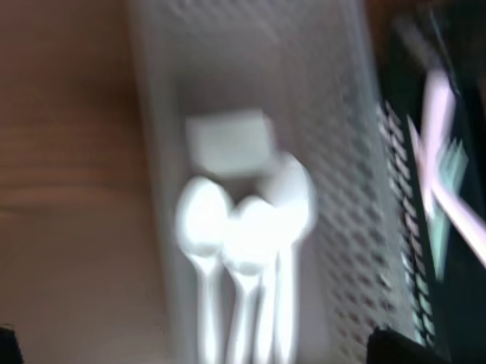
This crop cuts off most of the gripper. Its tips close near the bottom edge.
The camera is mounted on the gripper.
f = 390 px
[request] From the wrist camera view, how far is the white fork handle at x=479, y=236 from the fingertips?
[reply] approx. 0.294 meters
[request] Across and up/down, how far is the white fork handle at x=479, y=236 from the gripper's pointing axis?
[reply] 0.220 meters to the right and 0.070 meters down
